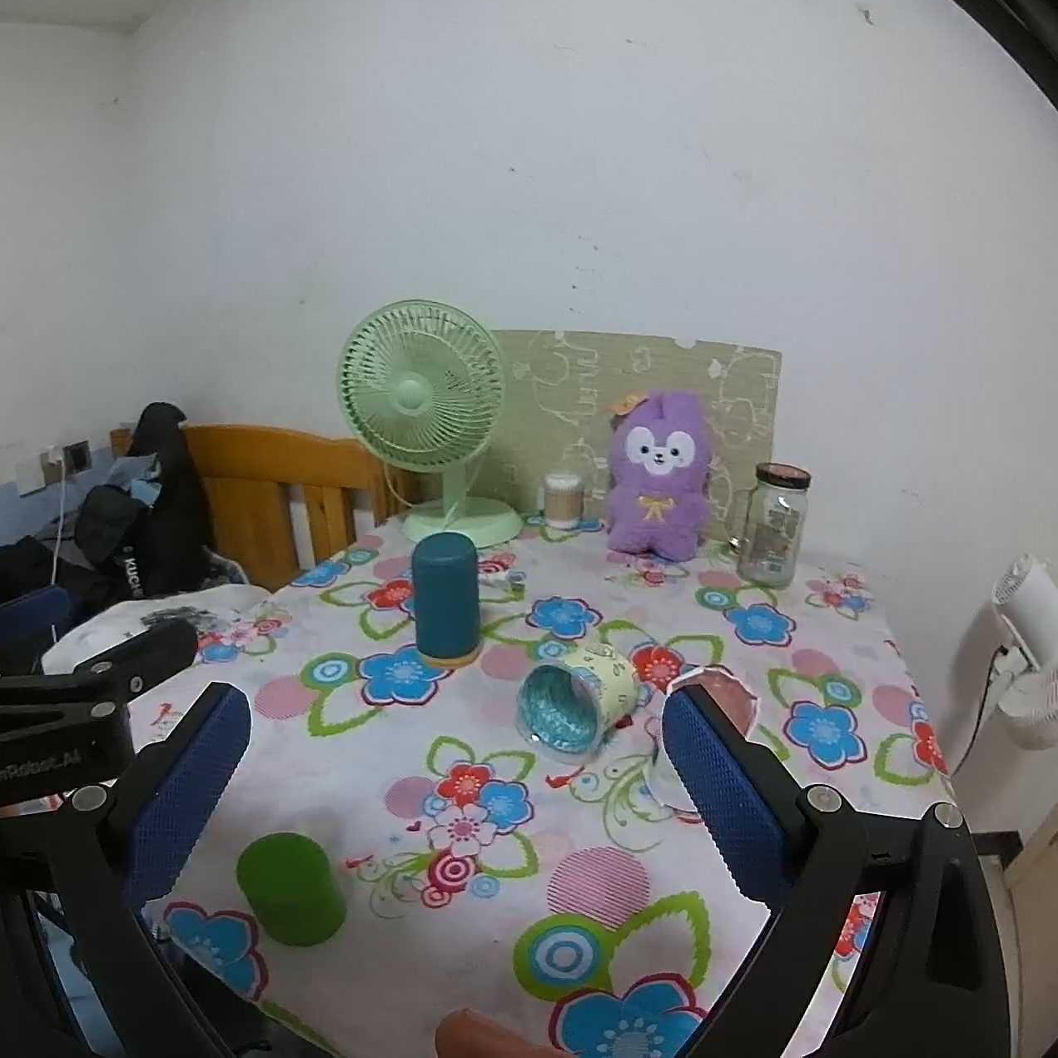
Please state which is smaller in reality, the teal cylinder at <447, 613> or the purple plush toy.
The teal cylinder

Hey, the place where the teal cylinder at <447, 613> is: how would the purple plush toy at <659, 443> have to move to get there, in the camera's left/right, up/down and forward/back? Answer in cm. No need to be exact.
Left 27 centimeters, down 19 centimeters, back 19 centimeters

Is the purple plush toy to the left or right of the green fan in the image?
Right

